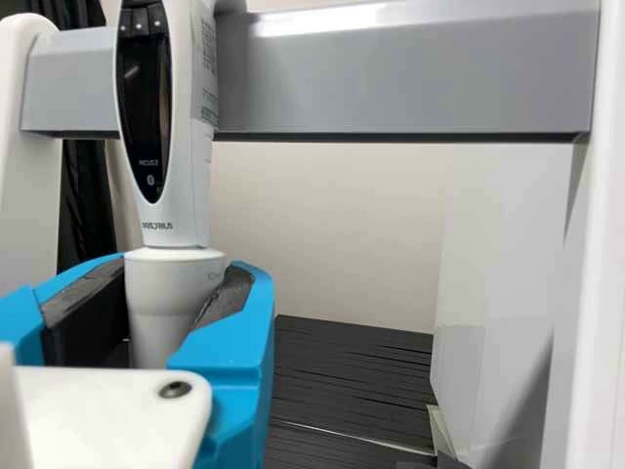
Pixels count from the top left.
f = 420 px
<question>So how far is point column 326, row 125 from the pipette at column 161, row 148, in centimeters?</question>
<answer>7.0cm</answer>
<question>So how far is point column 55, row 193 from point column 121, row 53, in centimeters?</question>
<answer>16.0cm</answer>
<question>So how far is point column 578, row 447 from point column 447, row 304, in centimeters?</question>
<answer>35.0cm</answer>
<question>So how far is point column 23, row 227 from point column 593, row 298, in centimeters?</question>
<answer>25.2cm</answer>
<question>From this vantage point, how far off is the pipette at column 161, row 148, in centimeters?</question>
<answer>Roughly 11.2cm.</answer>
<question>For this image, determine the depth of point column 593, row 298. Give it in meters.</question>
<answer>0.128m or so.</answer>
